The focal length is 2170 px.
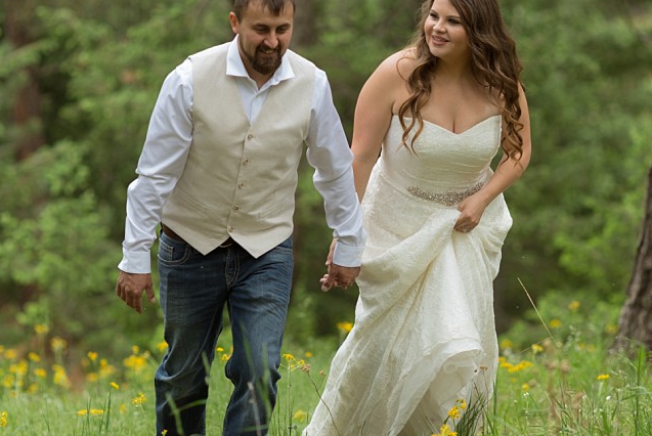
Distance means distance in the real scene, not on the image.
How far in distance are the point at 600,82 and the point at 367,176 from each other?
85.0 ft

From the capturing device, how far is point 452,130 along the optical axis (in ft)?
29.3

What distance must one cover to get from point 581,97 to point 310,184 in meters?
7.59

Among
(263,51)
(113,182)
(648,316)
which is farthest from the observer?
(113,182)

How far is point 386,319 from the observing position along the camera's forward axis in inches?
354

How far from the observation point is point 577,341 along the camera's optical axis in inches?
487

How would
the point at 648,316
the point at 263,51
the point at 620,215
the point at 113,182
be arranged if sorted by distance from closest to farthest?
1. the point at 263,51
2. the point at 648,316
3. the point at 620,215
4. the point at 113,182

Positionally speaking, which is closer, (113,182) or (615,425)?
(615,425)

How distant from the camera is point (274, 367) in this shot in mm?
8264

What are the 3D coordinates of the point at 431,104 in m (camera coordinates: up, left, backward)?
(0.46, -0.43, -8.93)

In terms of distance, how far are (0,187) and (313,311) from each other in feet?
16.6

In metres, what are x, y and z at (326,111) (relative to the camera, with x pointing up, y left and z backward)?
(0.41, 0.00, -8.36)

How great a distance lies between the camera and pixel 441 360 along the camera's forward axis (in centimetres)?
849

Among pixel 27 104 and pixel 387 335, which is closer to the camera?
pixel 387 335

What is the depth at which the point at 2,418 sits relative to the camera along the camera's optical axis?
9.99 meters

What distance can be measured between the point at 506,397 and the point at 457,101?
9.02 ft

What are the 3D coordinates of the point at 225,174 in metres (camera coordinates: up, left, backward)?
(0.16, 0.38, -8.13)

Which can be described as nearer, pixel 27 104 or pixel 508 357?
pixel 508 357

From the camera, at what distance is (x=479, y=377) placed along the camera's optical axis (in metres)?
9.06

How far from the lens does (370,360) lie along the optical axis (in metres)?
9.04

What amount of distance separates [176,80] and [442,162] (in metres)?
1.41

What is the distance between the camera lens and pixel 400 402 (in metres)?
8.71

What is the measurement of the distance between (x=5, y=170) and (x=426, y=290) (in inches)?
936
